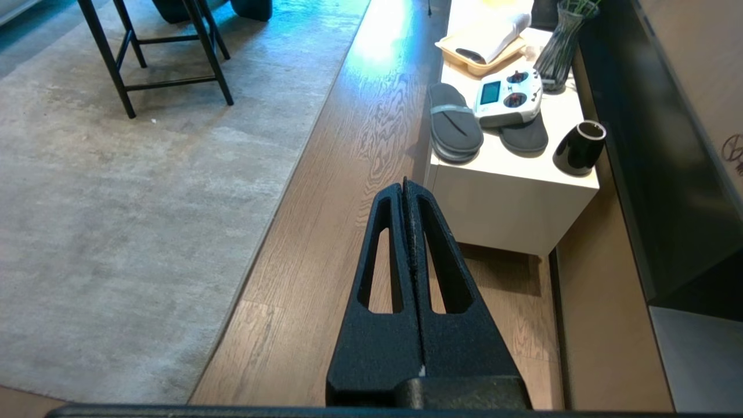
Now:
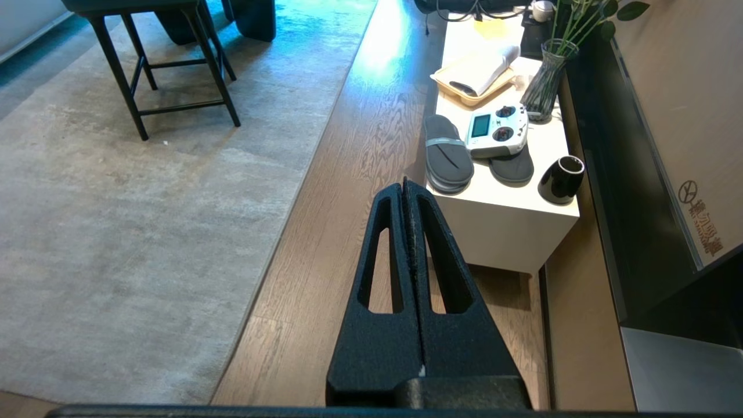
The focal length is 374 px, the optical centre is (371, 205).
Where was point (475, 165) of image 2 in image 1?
[484, 134]
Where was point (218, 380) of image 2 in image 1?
[203, 368]
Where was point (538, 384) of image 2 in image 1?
[550, 373]
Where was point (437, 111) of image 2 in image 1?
[443, 80]
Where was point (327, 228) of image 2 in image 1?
[323, 209]
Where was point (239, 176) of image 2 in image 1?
[231, 155]
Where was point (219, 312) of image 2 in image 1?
[206, 296]
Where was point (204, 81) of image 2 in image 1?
[196, 59]
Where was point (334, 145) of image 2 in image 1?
[332, 125]
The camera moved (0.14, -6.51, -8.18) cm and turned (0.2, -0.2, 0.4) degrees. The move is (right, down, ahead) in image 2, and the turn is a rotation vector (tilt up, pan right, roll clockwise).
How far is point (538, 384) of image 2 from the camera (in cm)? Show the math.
Same point in image 1: (550, 373)
Lens distortion: small
Corrected for the turn = (550, 373) rotated by (-0.2, 0.2, -0.4) degrees = (553, 374)
Disparity in x = 553 − 538 = 15 px
Pixels from centre = 553 − 371 = 182 px
Depth = (focal length × move right − pixels from centre × move ahead) / disparity = (374 × 0.14 − 182 × (-8.18)) / 15 = (52.36 − (-1488.76)) / 15 = 1541.12 / 15 = 102.7 cm
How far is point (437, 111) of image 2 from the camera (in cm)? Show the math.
Same point in image 1: (443, 80)
Lens distortion: small
Corrected for the turn = (443, 80) rotated by (-0.2, 0.2, -0.4) degrees = (443, 81)
Disparity in y = 81 − 111 = -30 px
Pixels from centre = 81 − 205 = -124 px
Depth = (focal length × move down − pixels from centre × move ahead) / disparity = (374 × (-6.51) − (-124) × (-8.18)) / (-30) = (-2434.74 − 1014.32) / (-30) = -3449.06 / (-30) = 115.0 cm
